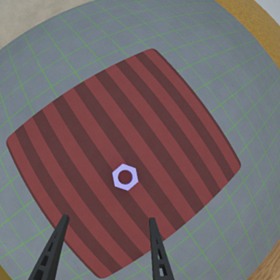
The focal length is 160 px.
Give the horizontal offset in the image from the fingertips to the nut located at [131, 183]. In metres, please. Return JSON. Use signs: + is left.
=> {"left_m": -0.019}
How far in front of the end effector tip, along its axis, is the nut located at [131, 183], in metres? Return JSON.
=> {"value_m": 0.055}
